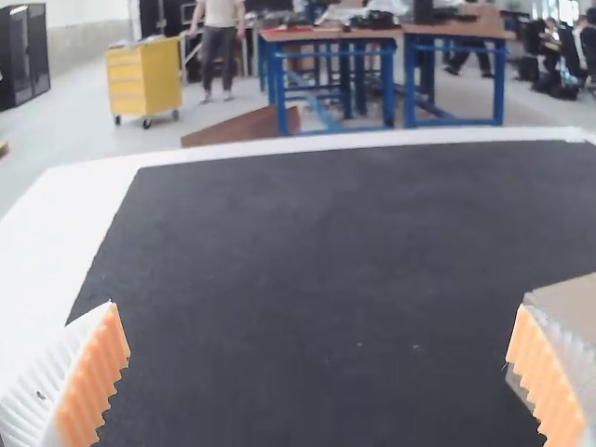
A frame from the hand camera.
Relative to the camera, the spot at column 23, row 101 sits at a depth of 6.2 m.
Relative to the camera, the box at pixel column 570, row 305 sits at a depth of 0.3 m.
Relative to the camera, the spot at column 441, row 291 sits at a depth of 0.5 m.
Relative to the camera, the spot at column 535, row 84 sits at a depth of 5.9 m.
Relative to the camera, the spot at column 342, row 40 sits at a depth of 2.8 m.
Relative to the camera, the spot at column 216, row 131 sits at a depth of 2.8 m.
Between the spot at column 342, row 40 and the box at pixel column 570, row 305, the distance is 2.7 m.
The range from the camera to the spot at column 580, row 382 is 0.1 m.
